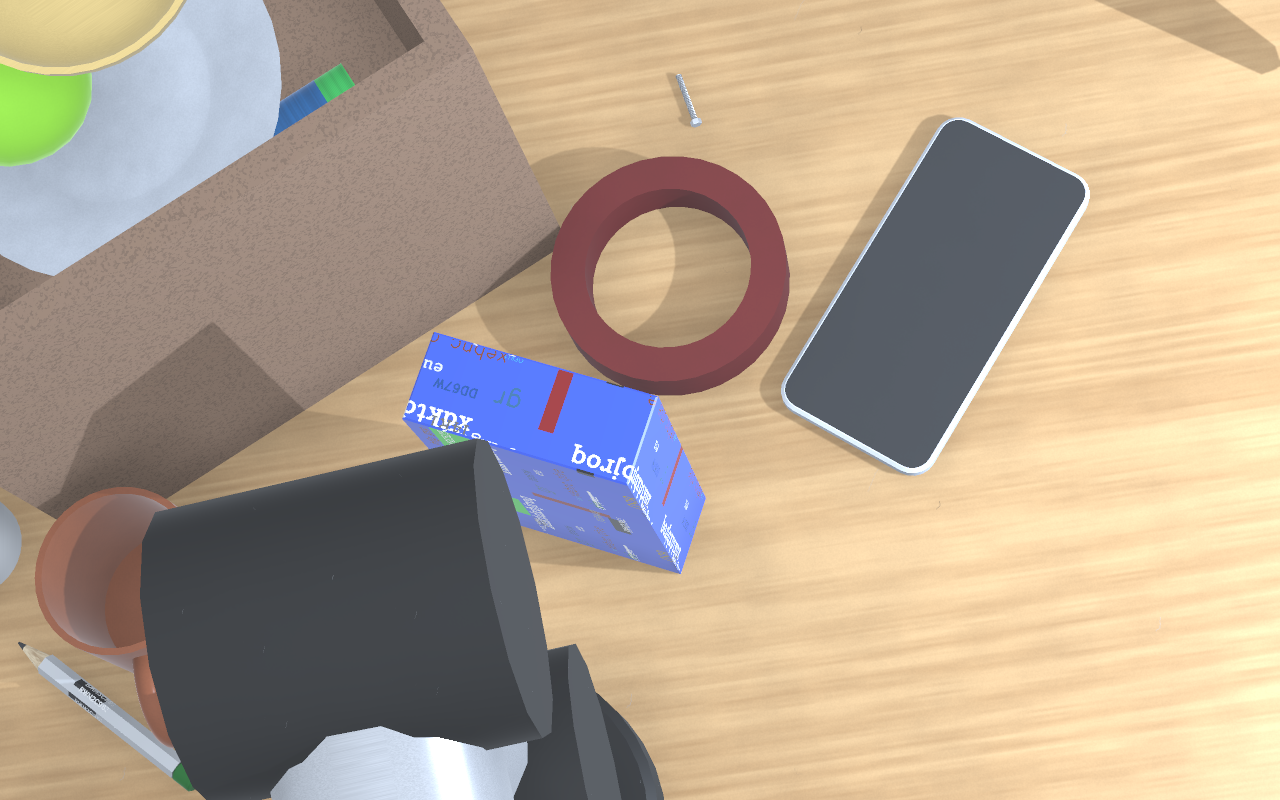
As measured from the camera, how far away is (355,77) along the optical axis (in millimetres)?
1112

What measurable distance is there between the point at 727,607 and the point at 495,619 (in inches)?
11.74

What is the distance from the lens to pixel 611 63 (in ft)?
3.607

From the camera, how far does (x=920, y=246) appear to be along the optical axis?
104.6cm

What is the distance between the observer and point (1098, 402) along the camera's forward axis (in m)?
1.024

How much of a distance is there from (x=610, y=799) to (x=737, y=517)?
168 millimetres

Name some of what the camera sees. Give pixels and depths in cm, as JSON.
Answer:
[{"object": "phone", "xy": [935, 295], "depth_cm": 103.8}, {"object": "pencil", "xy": [108, 714], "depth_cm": 103.6}]

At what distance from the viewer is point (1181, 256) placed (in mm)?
1037

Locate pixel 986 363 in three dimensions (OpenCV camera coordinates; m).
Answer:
(0.155, -0.016, 1.027)

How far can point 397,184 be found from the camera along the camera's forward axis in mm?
929

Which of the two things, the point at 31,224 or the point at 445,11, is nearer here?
the point at 445,11

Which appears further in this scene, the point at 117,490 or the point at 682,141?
the point at 682,141

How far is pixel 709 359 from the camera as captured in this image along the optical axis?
1.028 meters

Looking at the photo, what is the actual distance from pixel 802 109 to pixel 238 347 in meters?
0.291

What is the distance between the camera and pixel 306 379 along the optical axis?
104.4cm

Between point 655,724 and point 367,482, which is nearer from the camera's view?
point 367,482

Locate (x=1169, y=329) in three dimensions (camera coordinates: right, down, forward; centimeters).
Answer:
(23.7, -3.2, 102.8)

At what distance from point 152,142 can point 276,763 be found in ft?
1.223
